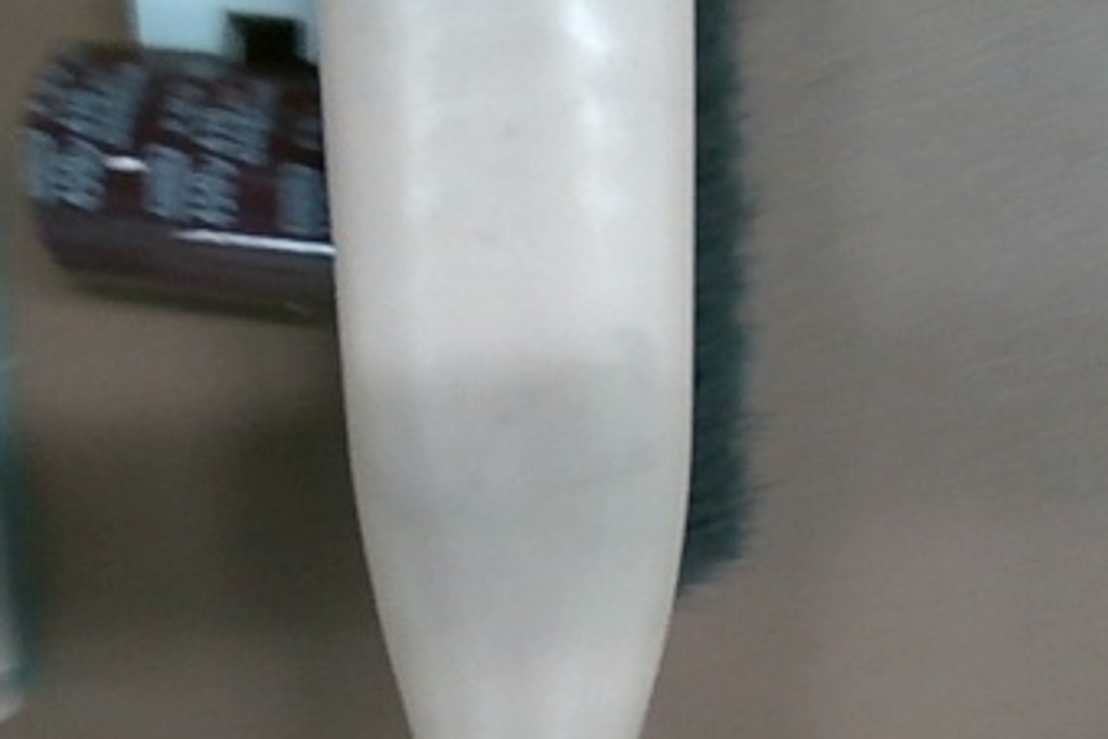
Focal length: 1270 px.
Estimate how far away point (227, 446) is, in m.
0.188
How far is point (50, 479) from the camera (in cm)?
19.0
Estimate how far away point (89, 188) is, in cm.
16.1
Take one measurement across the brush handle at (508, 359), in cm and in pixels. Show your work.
True size ≈ 3.6 cm
Endpoints: (344, 359), (688, 359)
Size in pixels = 688 − 344 = 344 px
